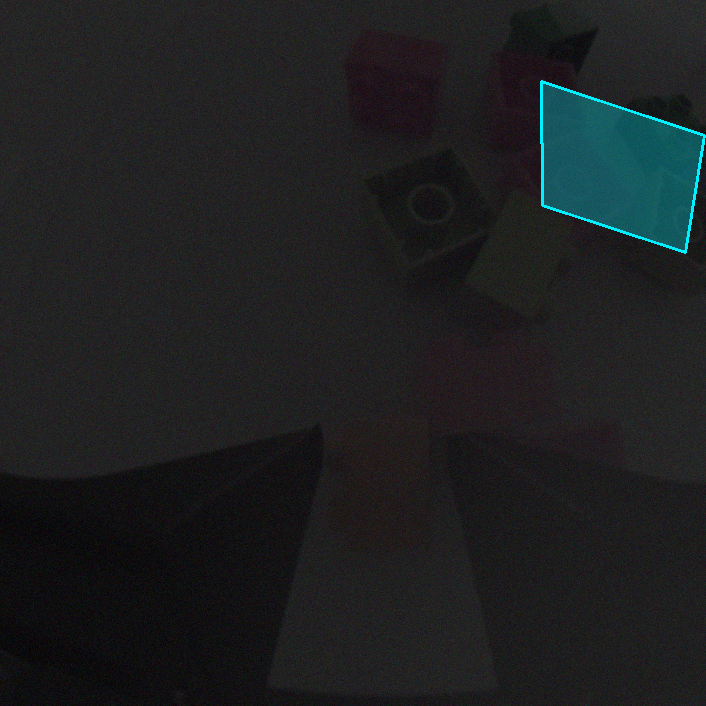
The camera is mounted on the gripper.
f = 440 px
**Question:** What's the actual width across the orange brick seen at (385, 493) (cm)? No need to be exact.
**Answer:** 2 cm

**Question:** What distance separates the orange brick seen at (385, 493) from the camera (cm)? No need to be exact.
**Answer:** 10 cm

